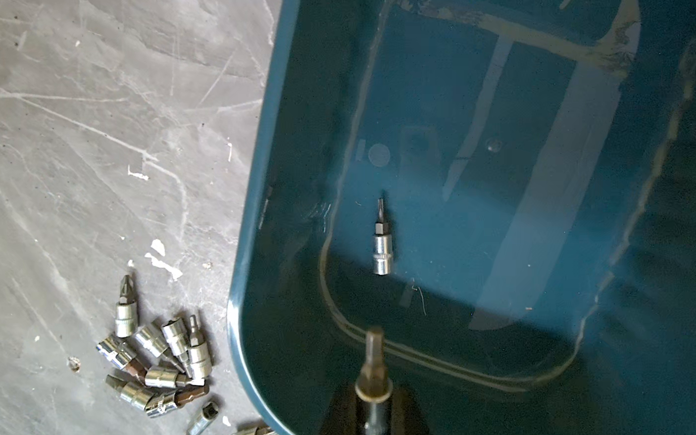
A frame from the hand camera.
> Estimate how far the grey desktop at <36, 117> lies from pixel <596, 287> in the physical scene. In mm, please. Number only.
312
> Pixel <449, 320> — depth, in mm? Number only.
174
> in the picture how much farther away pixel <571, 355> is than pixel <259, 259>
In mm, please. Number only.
33
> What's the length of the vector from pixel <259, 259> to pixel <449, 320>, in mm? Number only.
105
